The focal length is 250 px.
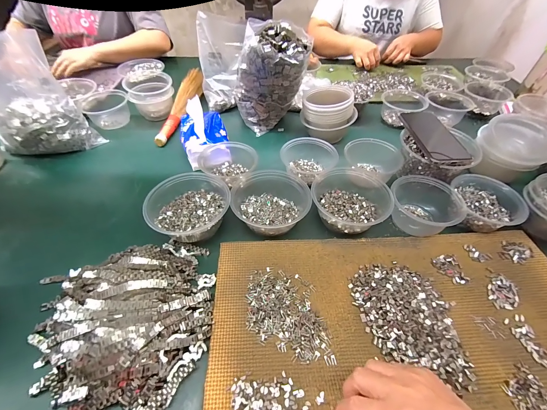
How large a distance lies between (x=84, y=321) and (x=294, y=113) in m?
0.639

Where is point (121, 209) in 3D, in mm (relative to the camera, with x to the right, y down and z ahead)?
(-297, 10, 487)

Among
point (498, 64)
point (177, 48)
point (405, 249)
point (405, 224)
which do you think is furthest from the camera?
point (177, 48)

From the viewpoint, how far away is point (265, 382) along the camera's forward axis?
0.287m

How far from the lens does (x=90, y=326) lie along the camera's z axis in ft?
0.935

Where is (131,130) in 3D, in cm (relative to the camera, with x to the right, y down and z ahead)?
(-37.4, -19.7, 65.4)

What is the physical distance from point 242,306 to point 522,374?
1.134ft

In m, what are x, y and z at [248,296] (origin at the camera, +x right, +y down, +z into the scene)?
(-0.036, 0.130, 0.354)

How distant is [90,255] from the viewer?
413 millimetres

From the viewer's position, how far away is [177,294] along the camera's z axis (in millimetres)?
336

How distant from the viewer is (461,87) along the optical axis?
0.691m

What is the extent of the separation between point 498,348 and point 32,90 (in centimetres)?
90.7

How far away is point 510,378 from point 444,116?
635 millimetres

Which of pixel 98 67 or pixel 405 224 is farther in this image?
pixel 98 67

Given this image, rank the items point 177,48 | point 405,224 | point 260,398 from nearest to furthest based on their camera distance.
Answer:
point 260,398
point 405,224
point 177,48

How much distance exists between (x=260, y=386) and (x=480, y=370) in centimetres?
26.2

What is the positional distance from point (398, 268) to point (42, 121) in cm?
73.3

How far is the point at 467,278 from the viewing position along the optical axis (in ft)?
1.233

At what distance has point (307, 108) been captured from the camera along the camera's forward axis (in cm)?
57.3

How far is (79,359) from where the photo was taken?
0.273 metres

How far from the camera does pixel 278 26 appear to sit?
52.4cm

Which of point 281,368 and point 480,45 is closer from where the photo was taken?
point 281,368

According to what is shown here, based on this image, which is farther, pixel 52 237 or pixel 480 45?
pixel 480 45
